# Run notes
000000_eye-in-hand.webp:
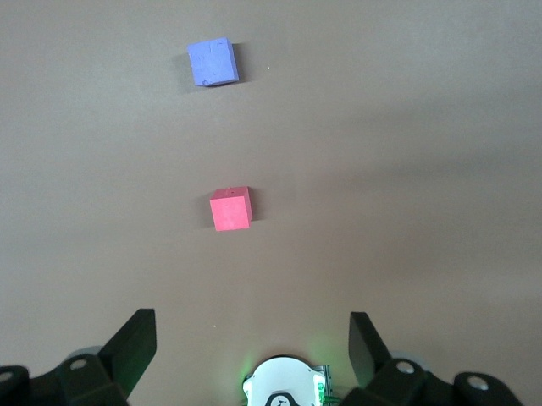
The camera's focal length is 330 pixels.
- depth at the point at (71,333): 73 cm
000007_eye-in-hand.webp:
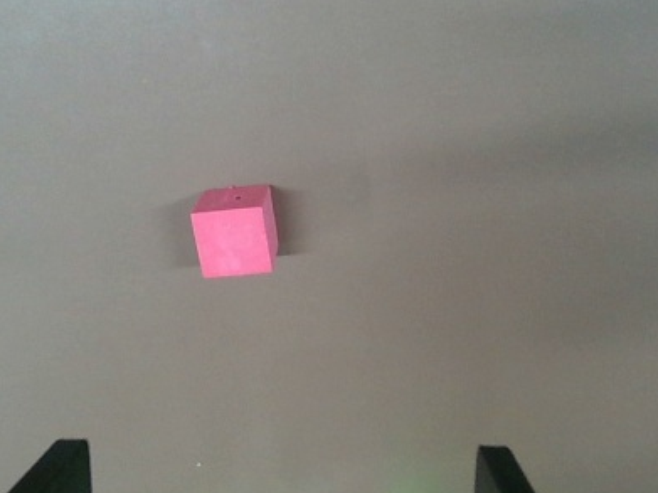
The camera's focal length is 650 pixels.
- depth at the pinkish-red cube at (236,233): 54 cm
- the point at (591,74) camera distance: 54 cm
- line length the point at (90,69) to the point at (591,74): 42 cm
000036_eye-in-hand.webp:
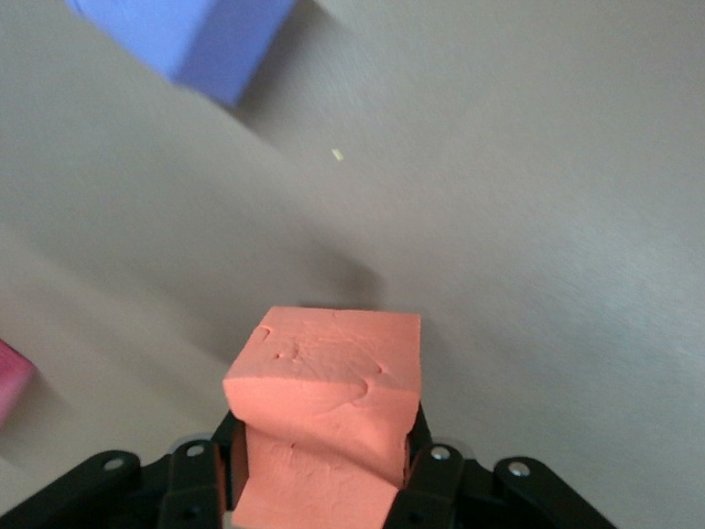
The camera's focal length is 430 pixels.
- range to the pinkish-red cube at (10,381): 23 cm
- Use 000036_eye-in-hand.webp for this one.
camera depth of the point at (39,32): 19 cm
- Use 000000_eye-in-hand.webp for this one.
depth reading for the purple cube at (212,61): 49 cm
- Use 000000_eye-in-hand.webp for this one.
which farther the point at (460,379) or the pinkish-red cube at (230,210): The pinkish-red cube at (230,210)
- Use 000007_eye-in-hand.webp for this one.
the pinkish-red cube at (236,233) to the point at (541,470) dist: 42 cm
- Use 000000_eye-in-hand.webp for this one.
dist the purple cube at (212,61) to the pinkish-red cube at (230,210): 24 cm
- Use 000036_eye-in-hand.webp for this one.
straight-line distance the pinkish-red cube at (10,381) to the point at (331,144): 21 cm
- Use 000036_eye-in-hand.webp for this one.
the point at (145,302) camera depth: 22 cm
